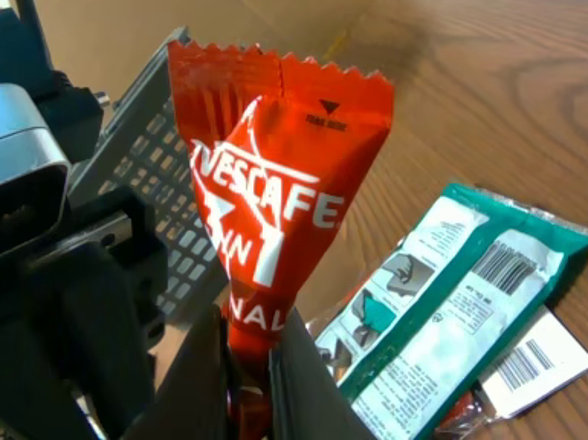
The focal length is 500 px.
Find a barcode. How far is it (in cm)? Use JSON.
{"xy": [504, 266], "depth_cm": 35.5}
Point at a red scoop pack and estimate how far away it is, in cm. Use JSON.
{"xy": [283, 118], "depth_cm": 7.7}
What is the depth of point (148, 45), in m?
0.99
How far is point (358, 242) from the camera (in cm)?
55.2
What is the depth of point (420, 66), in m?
0.68
